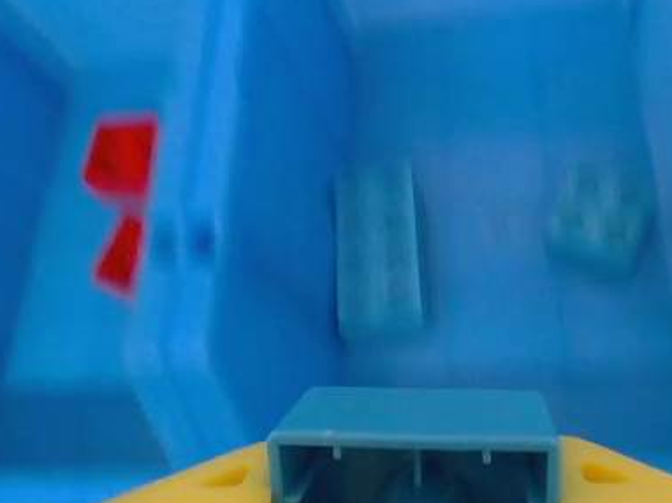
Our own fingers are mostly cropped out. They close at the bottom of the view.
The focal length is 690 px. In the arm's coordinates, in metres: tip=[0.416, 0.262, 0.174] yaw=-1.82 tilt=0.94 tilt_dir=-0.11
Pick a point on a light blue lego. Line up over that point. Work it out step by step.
Light blue lego: at (416, 496)
Where the gripper would land: (414, 479)
Gap right in the picture: about 0.004 m
Gap up in the picture: about -0.003 m
Picture right, in the arm's axes = (cos(yaw), sin(yaw)) = (cos(-1.82), sin(-1.82)) = (-0.247, -0.969)
Picture up, in the arm's axes = (-sin(yaw), cos(yaw)) = (0.969, -0.247)
Move = gap right * picture right + gap up * picture up = 0.004 * (-0.247, -0.969) + (-0.003) * (0.969, -0.247) = (-0.004, -0.003) m
Target = tip + move = (0.416, 0.262) + (-0.004, -0.003) = (0.412, 0.259) m
Length of the move = sqrt((-0.004)^2 + (-0.003)^2) = 0.005 m
Lined up before the move (within 0.02 m)? 0.005 < 0.02, so yes
